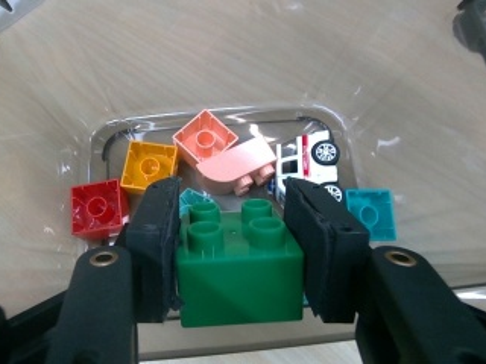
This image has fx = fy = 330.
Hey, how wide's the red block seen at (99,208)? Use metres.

0.035 m

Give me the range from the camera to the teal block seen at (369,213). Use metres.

0.207 m

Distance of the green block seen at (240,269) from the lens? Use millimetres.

83 mm

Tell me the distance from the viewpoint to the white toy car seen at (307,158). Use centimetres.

20.1 cm

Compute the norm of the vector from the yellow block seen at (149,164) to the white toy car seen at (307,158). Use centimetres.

10.1 cm

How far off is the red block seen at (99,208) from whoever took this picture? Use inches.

8.3 in

